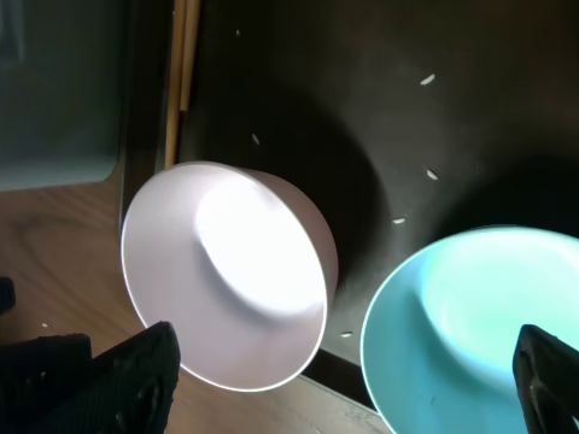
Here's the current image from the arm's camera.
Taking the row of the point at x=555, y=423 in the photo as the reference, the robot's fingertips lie above it.
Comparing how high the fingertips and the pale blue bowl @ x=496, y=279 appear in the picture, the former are lower.
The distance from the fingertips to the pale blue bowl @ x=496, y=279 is 12 centimetres.
